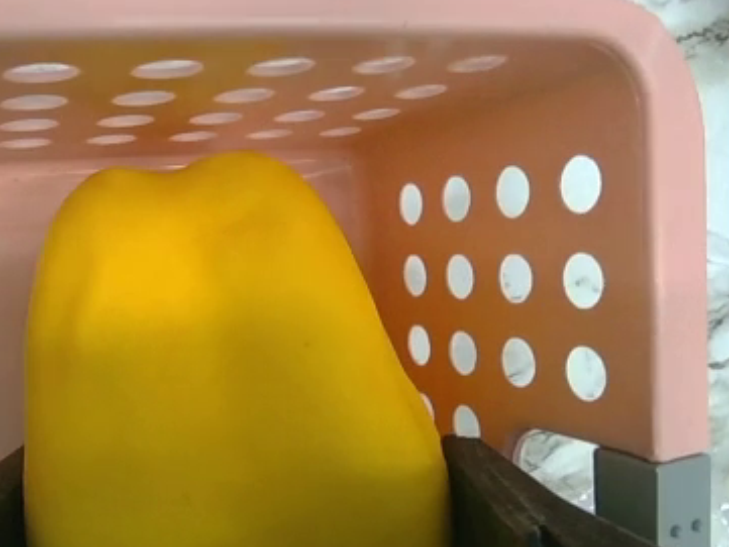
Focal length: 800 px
the basket seen at (x=249, y=19) vs the yellow pepper seen at (x=229, y=434) farther:
yellow pepper
depth reading for the surface at (x=182, y=404) (centimetres):
11
the surface at (x=421, y=289) depth (centimetres):
17
straight-line distance the yellow pepper seen at (x=229, y=434) to the basket seen at (x=249, y=19) (centimetres):
5
the surface at (x=511, y=495) camera distance (centimetres):
11
deeper object, the surface at (x=616, y=33) vs the surface at (x=439, y=319):
surface at (x=439, y=319)
